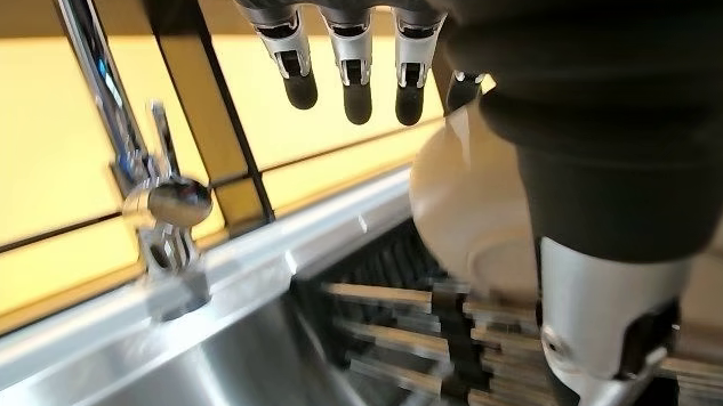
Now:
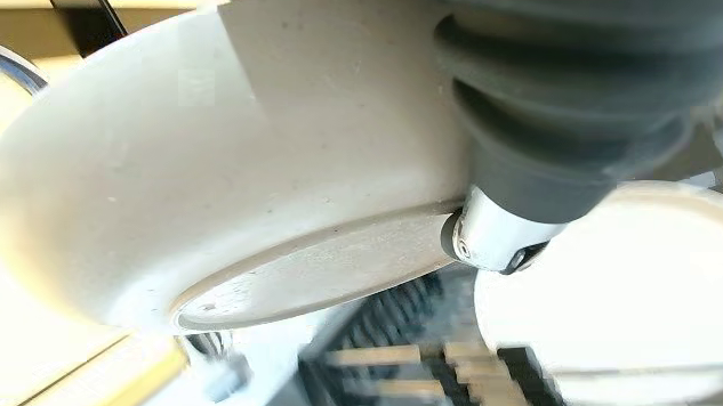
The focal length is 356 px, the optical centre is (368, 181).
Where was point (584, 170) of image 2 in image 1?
moved
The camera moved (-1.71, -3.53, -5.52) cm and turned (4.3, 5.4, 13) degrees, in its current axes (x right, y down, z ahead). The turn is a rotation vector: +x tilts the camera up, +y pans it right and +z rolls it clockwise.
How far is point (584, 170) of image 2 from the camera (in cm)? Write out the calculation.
Same point in image 1: it moved, so can't triangulate
Estimated depth ~ 6.9 cm
